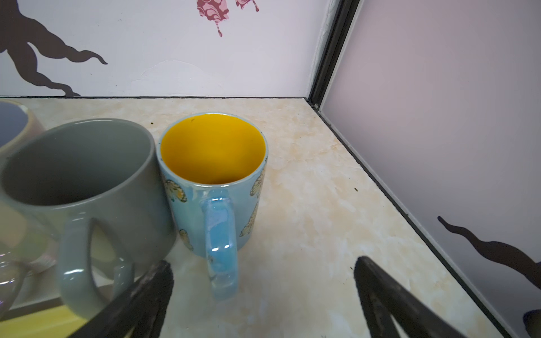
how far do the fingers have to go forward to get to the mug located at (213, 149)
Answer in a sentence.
The remaining forward travel before the fingers are even with the mug located at (213, 149) is 11.7 cm.
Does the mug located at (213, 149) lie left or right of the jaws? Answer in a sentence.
From the hand's current position, the mug located at (213, 149) is to the left.
